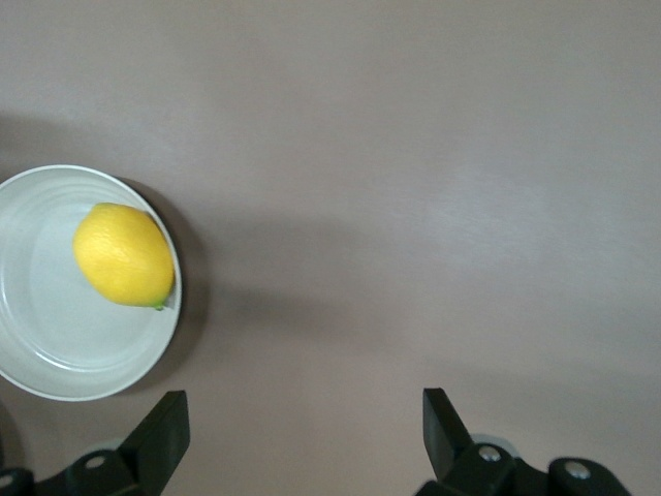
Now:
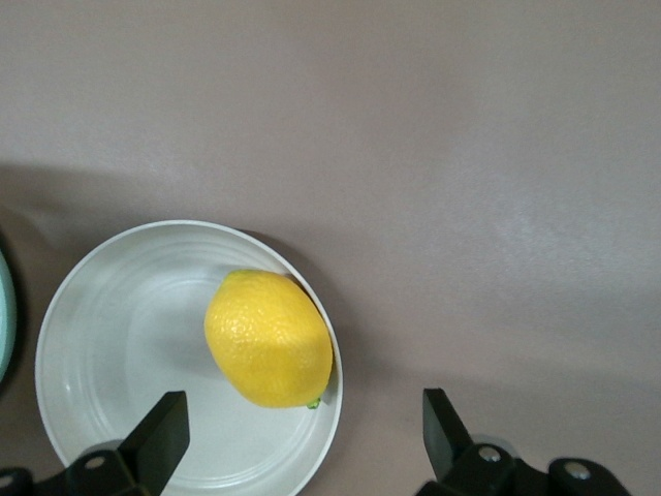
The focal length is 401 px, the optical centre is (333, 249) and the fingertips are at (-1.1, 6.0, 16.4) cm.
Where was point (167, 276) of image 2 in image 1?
[64, 210]
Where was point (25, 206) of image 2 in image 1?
out of view
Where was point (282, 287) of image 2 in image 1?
[129, 215]
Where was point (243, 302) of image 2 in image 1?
[97, 223]
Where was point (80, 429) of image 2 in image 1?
out of view
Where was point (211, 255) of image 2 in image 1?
[97, 195]
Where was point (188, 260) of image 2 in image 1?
[80, 199]
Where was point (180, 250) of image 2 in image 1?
[73, 190]
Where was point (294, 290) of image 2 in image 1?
[141, 219]
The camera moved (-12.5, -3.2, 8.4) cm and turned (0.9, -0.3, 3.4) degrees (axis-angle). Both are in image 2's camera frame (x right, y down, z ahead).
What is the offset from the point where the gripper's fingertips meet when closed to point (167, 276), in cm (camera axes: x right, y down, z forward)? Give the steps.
In image 1: (64, 210)
Lens distortion: small
Corrected for the turn = (64, 210) rotated by (-0.9, 0.3, -3.4) degrees = (66, 232)
Parallax in x = 66 - 167 = -101 px
Pixels from centre = 66 - 333 = -267 px
Depth = (focal length * move right - pixels from centre * move ahead) / parallax = (401 * (-12.5) - (-267) * 8.4) / (-101) = (-5012.5 - (-2242.8)) / (-101) = -2769.7 / (-101) = 27.4 cm
Right of the camera = (x - centre x) * depth / focal length = (167 - 333) * 27.4 / 401 = -11.3 cm
Down from the camera = (y - centre y) * depth / focal length = (276 - 249) * 27.4 / 401 = 1.8 cm
Offset = (right, down, depth) - fingertips = (-11.3, 1.8, 27.4) - (-1.1, 6.0, 16.4) = (-10.2, -4.2, 11.0) cm
Would the fingertips close on that exact spot? no
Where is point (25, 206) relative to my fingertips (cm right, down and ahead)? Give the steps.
In image 1: out of view, so can't triangulate
Depth by eye ≈ 28.6 cm
Right of the camera ≈ -22.2 cm
Down from the camera ≈ -3.1 cm
Offset = (right, down, depth) - fingertips = (-22.2, -3.1, 28.6) - (-1.1, 6.0, 16.4) = (-21.1, -9.1, 12.2) cm
Would the fingertips close on that exact spot? no
